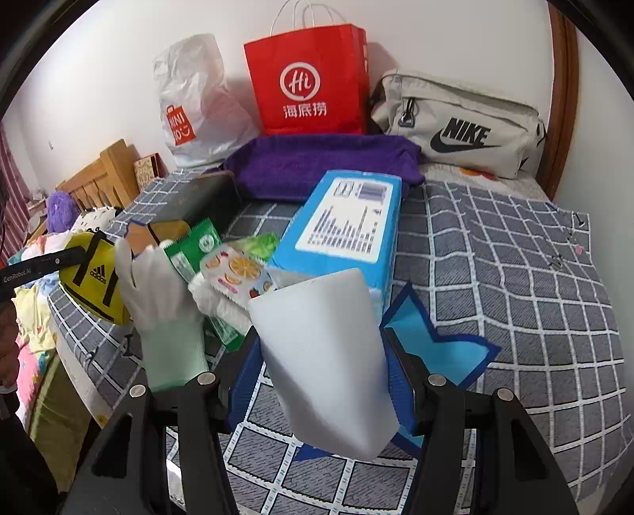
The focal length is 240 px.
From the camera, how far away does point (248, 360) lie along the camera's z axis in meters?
0.09

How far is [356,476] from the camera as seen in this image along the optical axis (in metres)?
0.11

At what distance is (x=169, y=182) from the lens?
0.47m

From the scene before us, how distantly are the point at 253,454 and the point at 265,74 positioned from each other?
58.7 centimetres

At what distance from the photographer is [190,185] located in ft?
0.96

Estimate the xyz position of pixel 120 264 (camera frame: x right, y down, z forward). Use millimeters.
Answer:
(-187, -5, 169)

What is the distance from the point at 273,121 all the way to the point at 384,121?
0.24 m

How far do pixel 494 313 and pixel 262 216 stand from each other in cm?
29.7

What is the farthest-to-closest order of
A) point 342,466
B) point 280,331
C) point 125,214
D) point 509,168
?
point 125,214 > point 509,168 > point 342,466 > point 280,331

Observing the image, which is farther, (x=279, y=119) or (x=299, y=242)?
(x=279, y=119)

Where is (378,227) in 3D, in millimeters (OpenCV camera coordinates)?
(46, -35, 193)

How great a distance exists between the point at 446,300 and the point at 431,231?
100 millimetres

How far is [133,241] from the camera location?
0.33m

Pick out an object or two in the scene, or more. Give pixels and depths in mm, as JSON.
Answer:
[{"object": "blue box", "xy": [345, 237], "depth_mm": 187}, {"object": "snack packets", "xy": [233, 273], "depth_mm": 181}, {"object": "pale rubber glove", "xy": [163, 301], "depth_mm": 183}, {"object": "white foam block", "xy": [325, 356], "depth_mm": 88}, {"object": "whole grey waist bag", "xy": [459, 122], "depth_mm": 326}]

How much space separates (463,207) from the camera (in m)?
0.28

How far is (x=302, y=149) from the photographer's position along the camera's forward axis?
45.4cm

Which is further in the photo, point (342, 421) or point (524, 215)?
point (524, 215)

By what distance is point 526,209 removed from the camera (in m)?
0.29
